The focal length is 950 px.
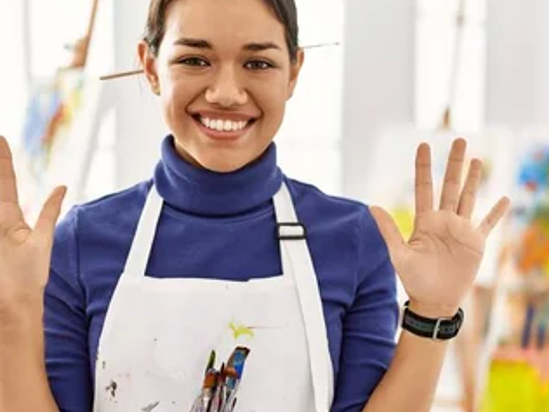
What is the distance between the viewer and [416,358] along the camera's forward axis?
102 centimetres

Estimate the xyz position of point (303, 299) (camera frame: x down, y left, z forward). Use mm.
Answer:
(106, -32, 1062)

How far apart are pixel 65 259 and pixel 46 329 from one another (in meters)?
0.08

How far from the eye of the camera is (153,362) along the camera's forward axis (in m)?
1.06

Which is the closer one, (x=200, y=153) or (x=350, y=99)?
(x=200, y=153)

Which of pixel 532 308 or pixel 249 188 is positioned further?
pixel 532 308

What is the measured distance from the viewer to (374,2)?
435 centimetres

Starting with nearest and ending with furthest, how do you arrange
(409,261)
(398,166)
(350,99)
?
1. (409,261)
2. (398,166)
3. (350,99)

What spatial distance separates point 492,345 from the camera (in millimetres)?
2098

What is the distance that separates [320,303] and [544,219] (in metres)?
1.18

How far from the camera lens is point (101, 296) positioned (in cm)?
107

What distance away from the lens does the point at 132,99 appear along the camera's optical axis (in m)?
2.12

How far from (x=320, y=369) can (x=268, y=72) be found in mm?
336

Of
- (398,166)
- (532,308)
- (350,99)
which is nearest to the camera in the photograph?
(532,308)

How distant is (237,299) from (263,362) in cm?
8

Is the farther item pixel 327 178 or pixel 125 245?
pixel 327 178

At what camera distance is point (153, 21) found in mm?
1080

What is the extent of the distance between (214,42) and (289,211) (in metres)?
0.21

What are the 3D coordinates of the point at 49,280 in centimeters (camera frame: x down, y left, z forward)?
(8, 25, 106)

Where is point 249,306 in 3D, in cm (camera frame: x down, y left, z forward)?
(11, 3, 106)

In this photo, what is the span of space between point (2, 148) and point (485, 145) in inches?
117

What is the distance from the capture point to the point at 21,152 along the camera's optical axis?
2322mm

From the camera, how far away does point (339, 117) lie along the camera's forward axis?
4167 millimetres
